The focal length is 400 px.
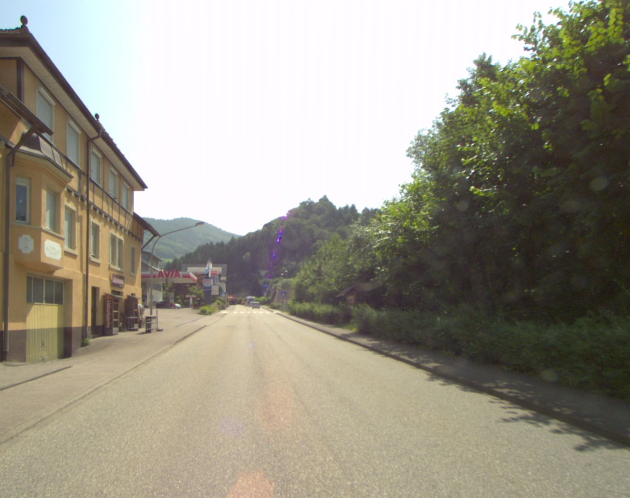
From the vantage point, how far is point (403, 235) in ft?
57.2

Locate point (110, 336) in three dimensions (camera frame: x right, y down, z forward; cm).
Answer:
(-933, 392, 1691)

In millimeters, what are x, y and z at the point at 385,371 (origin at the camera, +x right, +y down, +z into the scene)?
(1721, 3120, 10216)

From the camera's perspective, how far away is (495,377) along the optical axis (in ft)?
30.1

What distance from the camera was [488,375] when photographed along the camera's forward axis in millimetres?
9463

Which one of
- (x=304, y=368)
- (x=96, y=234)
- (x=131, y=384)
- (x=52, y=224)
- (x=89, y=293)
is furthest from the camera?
(x=96, y=234)

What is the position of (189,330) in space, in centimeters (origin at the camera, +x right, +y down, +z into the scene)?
(-718, 460, 2168)

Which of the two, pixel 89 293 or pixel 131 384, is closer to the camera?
pixel 131 384

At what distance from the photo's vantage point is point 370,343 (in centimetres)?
1632

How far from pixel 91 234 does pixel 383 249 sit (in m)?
12.4

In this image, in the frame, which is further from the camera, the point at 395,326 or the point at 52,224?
the point at 395,326

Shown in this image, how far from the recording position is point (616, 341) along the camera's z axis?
23.6 ft

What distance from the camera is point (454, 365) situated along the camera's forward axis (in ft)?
35.6

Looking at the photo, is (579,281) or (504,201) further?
(579,281)

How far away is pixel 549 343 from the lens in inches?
324

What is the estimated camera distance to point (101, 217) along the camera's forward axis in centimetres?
1744

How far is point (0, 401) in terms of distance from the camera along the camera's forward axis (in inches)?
234

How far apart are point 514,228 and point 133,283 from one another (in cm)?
1938

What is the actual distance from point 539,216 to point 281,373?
269 inches

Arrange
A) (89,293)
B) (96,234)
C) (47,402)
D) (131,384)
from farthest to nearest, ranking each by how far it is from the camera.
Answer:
(96,234), (89,293), (131,384), (47,402)

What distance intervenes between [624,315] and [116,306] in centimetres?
1824

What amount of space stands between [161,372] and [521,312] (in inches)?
433

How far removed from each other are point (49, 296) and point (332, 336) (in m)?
13.0
